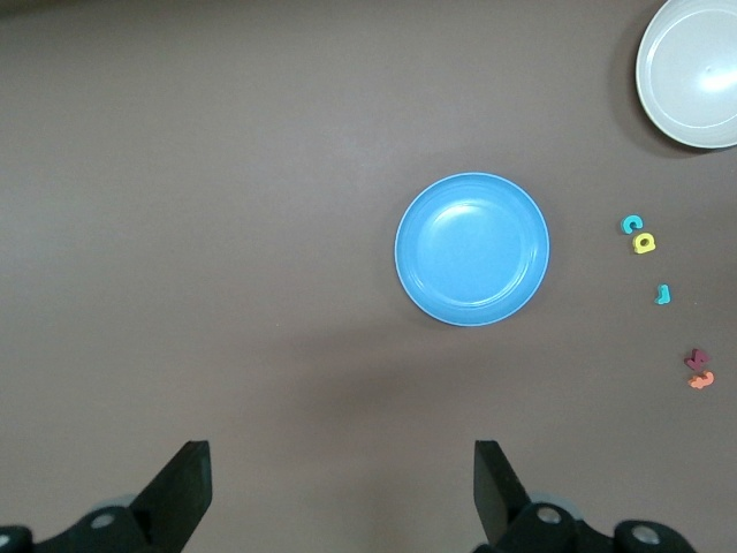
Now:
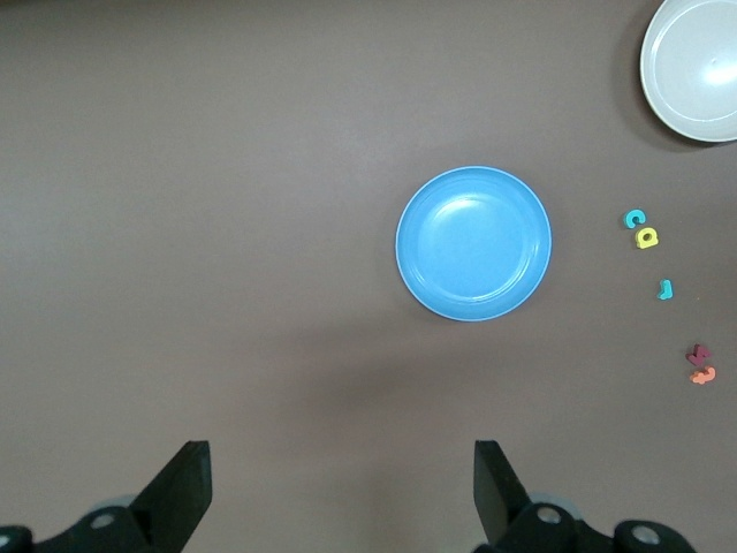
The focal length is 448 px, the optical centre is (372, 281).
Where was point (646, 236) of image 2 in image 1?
[643, 242]
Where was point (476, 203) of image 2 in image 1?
[474, 209]
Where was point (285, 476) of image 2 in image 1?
[284, 481]
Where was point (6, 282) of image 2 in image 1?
[7, 288]
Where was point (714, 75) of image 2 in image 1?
[709, 82]
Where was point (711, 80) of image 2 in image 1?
[706, 87]
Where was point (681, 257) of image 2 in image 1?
[678, 262]
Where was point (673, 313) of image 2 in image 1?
[670, 318]
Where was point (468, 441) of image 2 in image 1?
[468, 445]
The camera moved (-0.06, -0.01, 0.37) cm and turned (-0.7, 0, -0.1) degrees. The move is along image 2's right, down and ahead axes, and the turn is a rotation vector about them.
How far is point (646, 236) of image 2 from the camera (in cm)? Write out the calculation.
Match in image 1: (643, 242)
Lens distortion: small
Without the rotation = (643, 242) rotated by (0.7, 0, 0.1) degrees = (643, 237)
Parallax in x = 643 - 646 = -3 px, too small to triangulate
Depth by eye ≈ 57.8 cm
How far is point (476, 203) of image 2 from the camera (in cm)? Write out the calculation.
Match in image 1: (474, 209)
Lens distortion: small
Without the rotation = (474, 209) rotated by (0.7, 0, 0.1) degrees = (474, 204)
Parallax in x = 474 - 476 = -2 px, too small to triangulate
Depth by eye ≈ 57.5 cm
